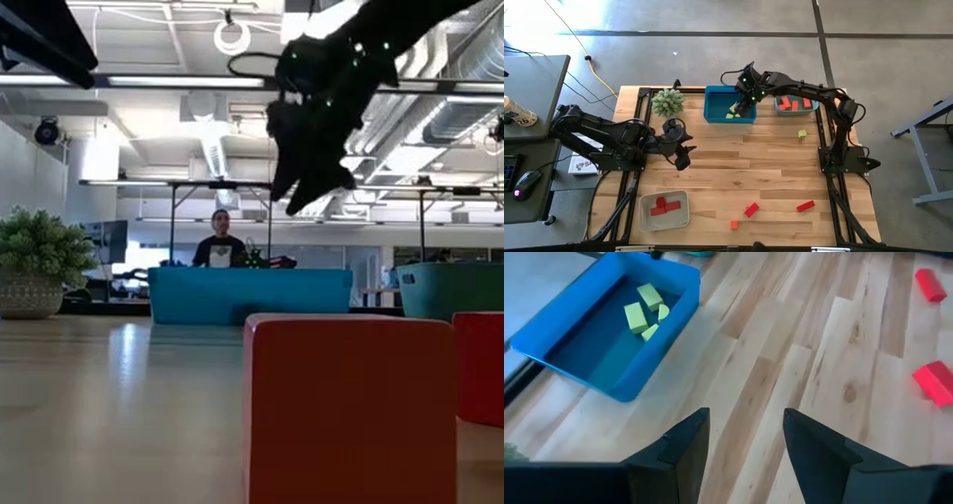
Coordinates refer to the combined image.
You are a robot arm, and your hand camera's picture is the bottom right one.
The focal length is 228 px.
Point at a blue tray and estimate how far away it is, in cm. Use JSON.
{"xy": [624, 381], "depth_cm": 29.8}
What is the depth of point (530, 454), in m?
0.314
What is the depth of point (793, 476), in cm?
29.5
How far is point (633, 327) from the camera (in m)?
0.392
